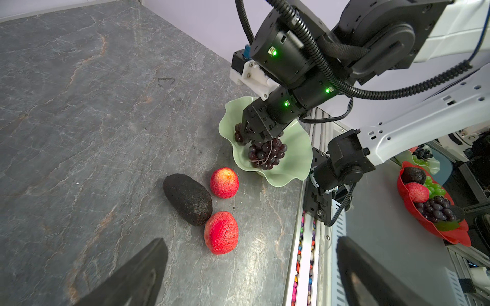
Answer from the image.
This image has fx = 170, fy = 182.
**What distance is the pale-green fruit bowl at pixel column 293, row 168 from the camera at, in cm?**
About 38.4cm.

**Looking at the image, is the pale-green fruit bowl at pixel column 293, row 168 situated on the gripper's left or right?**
That's right.

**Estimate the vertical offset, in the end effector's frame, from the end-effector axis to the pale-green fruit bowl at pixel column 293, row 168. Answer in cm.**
It's 11.8cm down.

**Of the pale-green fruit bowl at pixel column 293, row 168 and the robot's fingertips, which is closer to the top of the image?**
The pale-green fruit bowl at pixel column 293, row 168 is closer to the top edge than the robot's fingertips.

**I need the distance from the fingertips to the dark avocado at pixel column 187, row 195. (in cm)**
It's 18.8cm.

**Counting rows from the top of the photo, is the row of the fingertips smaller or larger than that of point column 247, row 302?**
The row number is smaller for the fingertips.

